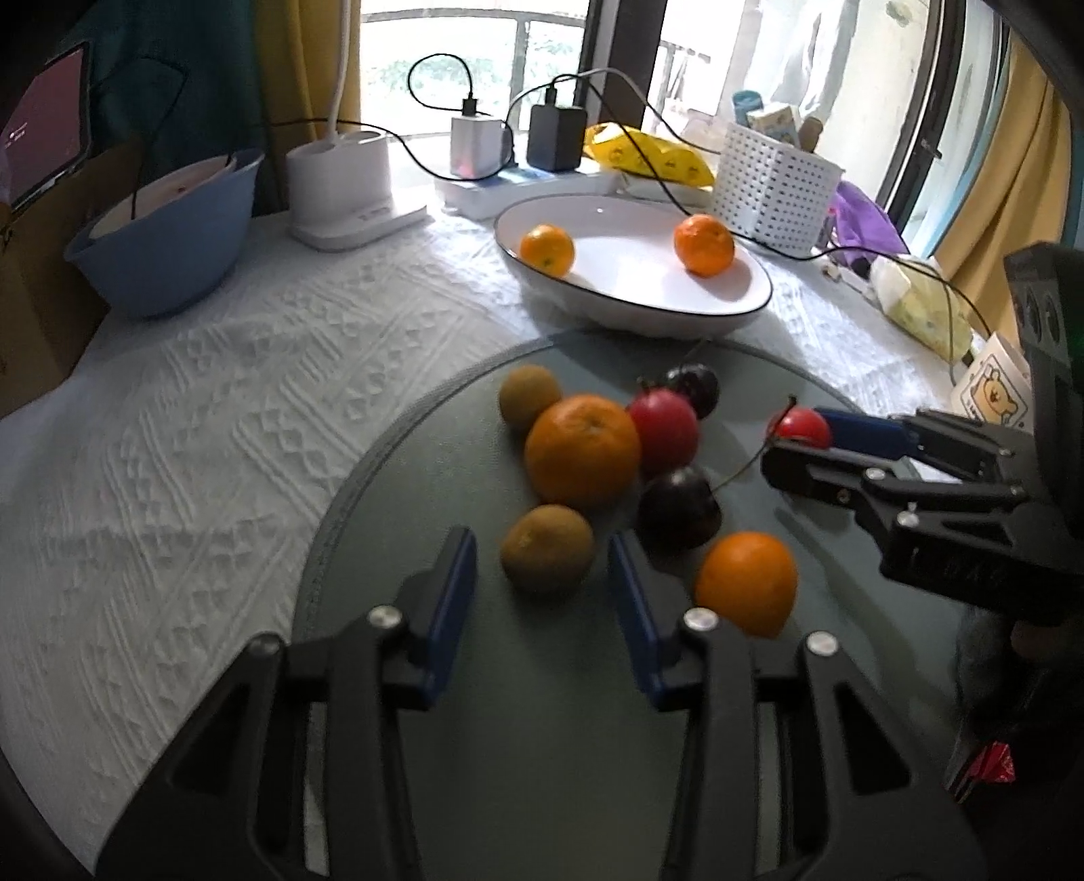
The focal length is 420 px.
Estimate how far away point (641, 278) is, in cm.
24.5
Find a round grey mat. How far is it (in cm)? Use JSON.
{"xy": [542, 745], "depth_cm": 9.3}
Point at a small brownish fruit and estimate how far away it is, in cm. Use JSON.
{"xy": [548, 548], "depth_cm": 11.1}
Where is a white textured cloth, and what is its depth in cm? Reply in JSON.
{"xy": [203, 440], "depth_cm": 14.0}
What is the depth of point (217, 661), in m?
0.090
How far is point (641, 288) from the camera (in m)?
0.237
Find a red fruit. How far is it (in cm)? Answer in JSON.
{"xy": [664, 430], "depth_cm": 14.0}
